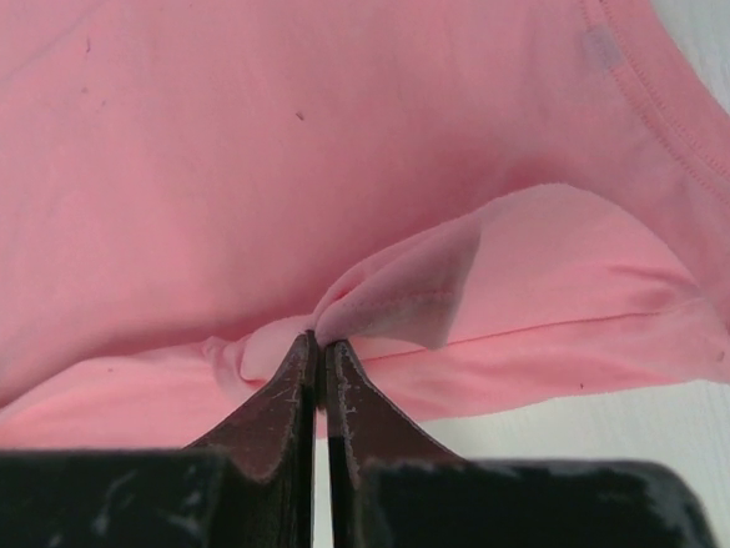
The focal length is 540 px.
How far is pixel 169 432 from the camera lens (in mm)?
316

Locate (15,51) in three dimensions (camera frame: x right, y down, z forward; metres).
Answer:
(-0.191, -0.121, 0.282)

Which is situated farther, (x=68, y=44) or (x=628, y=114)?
(x=68, y=44)

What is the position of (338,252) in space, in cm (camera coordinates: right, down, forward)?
(-1.3, -1.0, 26.2)

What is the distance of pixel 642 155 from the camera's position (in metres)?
0.217

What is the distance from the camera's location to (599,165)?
22.2 centimetres

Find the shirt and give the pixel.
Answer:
(360,311)

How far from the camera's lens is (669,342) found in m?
0.220

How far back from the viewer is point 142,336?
0.307 meters

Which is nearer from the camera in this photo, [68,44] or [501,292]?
[501,292]

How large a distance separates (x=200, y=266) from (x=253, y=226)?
40 mm

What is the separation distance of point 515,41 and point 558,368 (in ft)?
0.451

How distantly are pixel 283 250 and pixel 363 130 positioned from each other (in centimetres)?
7.1

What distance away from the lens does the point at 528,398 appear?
24.9 cm

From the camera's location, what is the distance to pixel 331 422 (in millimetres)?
90

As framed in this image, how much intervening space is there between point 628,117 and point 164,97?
21.2cm

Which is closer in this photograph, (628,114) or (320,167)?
(628,114)

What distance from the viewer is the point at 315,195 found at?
10.12 inches
